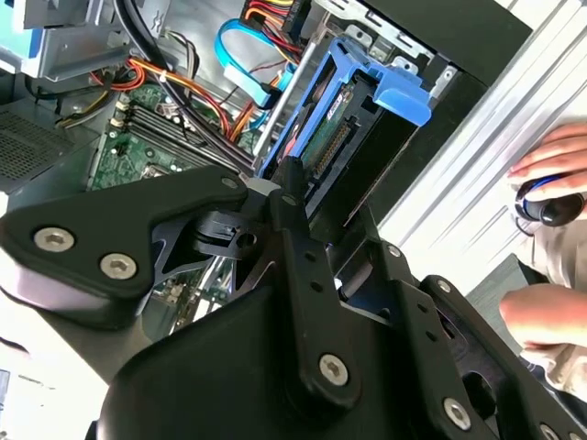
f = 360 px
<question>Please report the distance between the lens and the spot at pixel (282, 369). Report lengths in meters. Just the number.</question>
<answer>0.068</answer>
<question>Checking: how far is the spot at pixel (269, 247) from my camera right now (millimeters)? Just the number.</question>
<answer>102</answer>
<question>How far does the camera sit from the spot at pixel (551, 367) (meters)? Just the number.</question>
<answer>0.514</answer>
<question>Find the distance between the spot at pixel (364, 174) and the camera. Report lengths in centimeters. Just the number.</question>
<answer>13.4</answer>
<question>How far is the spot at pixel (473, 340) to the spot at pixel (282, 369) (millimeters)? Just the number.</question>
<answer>63</answer>
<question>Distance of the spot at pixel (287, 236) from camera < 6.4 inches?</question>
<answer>Yes</answer>
